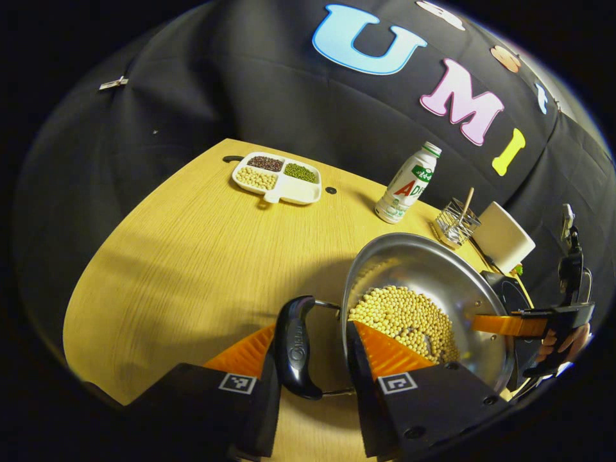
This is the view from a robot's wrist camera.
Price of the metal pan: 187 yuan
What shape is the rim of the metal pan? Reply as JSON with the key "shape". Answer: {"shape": "round"}
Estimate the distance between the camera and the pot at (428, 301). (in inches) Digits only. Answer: 9.9
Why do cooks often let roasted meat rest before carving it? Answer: Resting helps the meat keep more of its juices when it is cut.
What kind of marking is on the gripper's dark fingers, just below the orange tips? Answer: Each finger has a square black-and-white marker on it.
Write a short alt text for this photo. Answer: A gripper holds a metal pan of yellow beans by its black handle over a wooden table.
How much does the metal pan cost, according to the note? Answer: The metal pan costs 187 yuan.
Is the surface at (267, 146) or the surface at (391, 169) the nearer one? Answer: surface at (267, 146)
